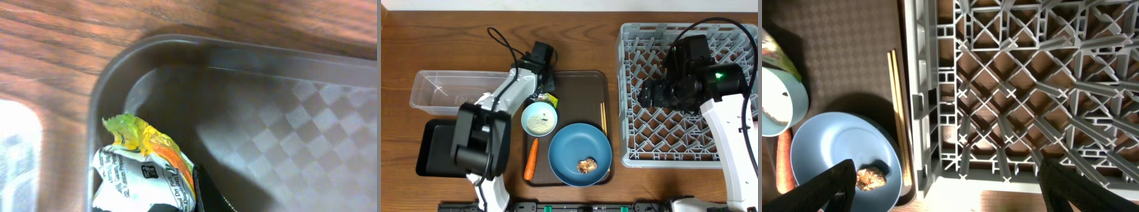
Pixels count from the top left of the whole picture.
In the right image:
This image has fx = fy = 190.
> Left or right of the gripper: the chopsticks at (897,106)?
Left.
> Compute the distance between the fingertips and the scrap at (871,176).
About 29.1 cm.
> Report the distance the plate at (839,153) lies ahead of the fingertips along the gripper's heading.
About 21.9 cm.
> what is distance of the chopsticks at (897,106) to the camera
About 32.2 cm.
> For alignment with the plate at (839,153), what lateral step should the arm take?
21.1 cm left.
